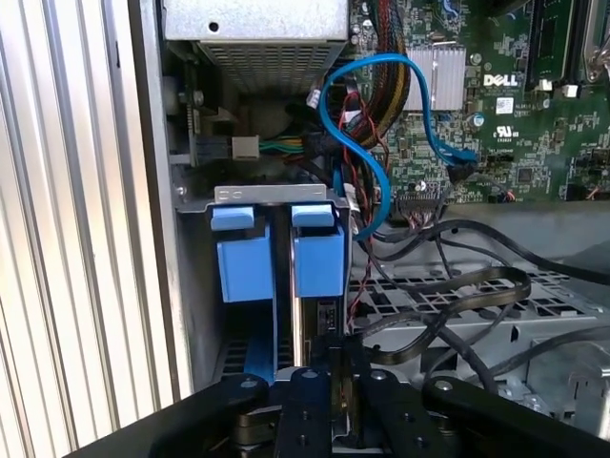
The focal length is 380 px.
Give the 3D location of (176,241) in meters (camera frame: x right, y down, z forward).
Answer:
(-0.048, 0.003, 0.142)

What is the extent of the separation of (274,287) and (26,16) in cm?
26.7

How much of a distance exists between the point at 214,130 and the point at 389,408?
13.7 centimetres

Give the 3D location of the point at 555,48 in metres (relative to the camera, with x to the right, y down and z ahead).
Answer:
(0.171, -0.127, 0.254)

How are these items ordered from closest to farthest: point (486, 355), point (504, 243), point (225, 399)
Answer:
point (225, 399), point (486, 355), point (504, 243)

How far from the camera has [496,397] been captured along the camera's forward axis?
0.095 metres

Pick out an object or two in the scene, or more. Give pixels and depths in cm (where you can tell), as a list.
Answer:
- blue disk wire (383,182)
- motherboard (496,148): 29.3 cm

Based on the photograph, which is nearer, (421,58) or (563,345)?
(563,345)

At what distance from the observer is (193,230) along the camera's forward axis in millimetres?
159

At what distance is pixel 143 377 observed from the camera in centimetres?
32.5

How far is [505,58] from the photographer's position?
277 mm

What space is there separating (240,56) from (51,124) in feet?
0.669

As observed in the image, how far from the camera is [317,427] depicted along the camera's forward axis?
82mm

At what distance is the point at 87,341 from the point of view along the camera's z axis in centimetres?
31.4

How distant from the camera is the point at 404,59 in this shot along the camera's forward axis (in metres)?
0.167

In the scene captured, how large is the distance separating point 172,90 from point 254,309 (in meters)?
0.192

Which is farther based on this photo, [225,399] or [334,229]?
[334,229]

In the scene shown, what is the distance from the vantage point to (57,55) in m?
0.265
